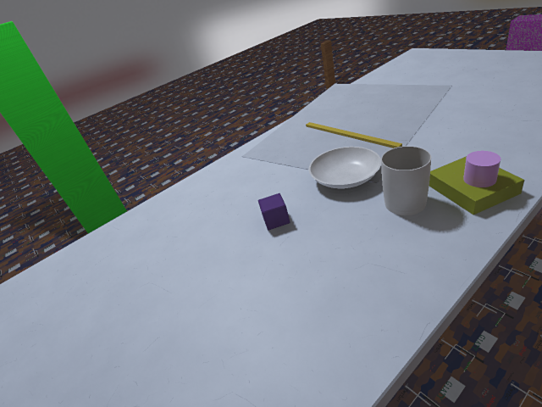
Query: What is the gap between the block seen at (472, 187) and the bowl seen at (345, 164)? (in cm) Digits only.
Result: 7
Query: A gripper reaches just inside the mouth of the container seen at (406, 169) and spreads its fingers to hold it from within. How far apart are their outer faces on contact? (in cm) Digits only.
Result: 6
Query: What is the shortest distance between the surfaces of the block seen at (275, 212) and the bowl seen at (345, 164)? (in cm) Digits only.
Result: 7
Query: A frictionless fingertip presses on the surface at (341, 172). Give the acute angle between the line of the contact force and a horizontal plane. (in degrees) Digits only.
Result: 90
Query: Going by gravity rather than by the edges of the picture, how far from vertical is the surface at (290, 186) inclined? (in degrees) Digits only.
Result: 90
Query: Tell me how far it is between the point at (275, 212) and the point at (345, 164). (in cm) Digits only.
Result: 19
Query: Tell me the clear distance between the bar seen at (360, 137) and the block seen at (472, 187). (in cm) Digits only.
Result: 12
